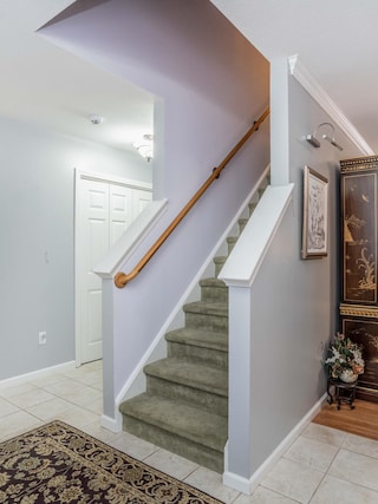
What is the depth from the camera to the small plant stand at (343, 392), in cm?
293.6
